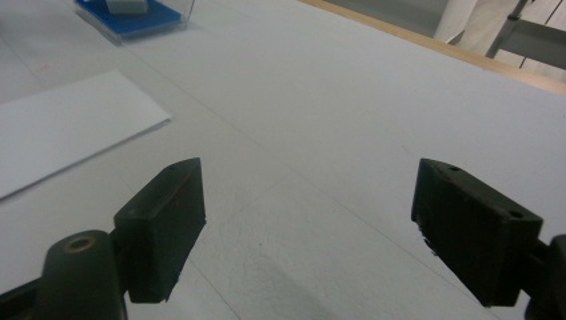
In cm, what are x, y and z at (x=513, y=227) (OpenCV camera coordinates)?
(5.0, 1.5, 6.2)

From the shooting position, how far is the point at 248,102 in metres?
0.269

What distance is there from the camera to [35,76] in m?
0.276

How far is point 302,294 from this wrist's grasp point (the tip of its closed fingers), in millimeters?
75

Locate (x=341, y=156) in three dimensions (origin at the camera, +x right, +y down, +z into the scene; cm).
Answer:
(4.5, -0.2, 22.6)

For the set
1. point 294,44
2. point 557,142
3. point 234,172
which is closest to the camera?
point 234,172

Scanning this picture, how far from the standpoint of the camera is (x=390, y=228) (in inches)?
7.22

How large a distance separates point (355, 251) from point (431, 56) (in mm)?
308

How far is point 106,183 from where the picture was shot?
0.192m

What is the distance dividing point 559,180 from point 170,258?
28.9cm

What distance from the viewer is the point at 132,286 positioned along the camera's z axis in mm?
68

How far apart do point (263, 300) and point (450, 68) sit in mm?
343

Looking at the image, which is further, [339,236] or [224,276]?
[339,236]

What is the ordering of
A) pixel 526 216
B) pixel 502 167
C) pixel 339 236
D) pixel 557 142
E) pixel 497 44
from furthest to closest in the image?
pixel 497 44
pixel 557 142
pixel 502 167
pixel 339 236
pixel 526 216

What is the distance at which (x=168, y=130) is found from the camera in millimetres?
234

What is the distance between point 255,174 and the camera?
207 mm

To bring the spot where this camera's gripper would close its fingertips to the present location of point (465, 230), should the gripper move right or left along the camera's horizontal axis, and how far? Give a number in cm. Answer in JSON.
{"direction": "right", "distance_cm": 3.8}

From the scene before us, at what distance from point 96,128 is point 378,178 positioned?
220 millimetres

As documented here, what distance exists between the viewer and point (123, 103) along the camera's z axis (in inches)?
9.92

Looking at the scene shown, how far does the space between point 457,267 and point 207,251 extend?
0.127 m

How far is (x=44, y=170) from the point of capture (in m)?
0.194

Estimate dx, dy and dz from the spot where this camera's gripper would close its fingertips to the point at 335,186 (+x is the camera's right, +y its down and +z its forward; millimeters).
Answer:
(29, 12, 93)

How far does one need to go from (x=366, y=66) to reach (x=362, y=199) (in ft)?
0.655

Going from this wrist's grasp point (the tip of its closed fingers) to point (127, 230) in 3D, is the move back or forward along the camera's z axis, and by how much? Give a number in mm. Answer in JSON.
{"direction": "back", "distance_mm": 48}

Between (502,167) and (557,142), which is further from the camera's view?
(557,142)

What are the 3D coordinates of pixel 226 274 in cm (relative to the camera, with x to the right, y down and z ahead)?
(-3.0, 6.2, 15.6)

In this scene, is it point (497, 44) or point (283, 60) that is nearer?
point (283, 60)
